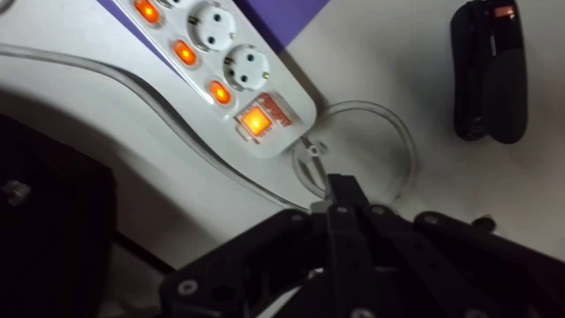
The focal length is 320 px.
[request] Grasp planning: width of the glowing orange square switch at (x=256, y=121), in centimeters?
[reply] 2.1
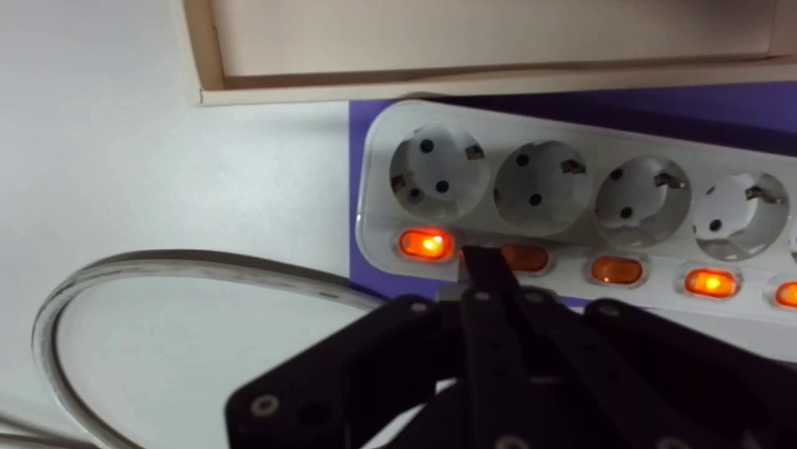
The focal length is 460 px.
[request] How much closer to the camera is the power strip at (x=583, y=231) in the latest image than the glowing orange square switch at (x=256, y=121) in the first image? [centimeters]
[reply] 9.6
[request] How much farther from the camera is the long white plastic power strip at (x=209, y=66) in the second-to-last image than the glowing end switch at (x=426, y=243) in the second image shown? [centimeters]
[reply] 8.1
